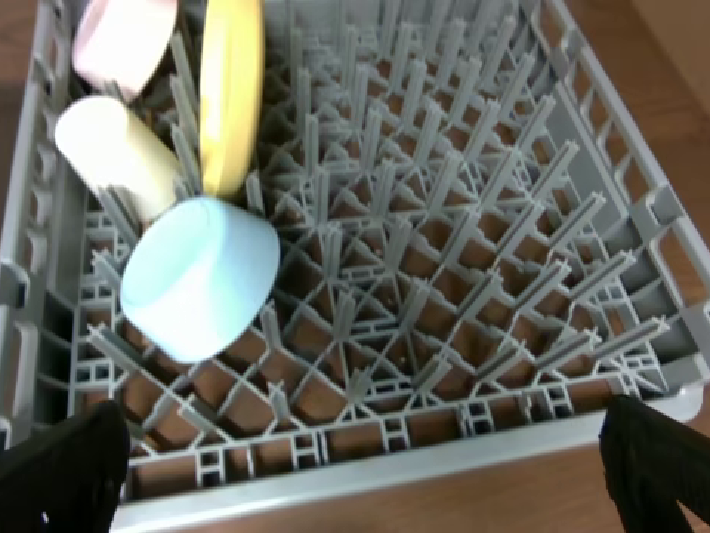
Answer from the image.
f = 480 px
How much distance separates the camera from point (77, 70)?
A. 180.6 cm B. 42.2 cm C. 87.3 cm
B
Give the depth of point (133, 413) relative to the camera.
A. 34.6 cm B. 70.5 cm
A
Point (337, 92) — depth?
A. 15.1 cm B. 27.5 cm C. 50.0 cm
C
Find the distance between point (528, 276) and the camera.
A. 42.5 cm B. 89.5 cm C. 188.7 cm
A
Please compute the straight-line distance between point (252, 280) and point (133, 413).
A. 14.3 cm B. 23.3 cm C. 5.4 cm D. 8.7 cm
A
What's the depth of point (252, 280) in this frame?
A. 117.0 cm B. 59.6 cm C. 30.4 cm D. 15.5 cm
C
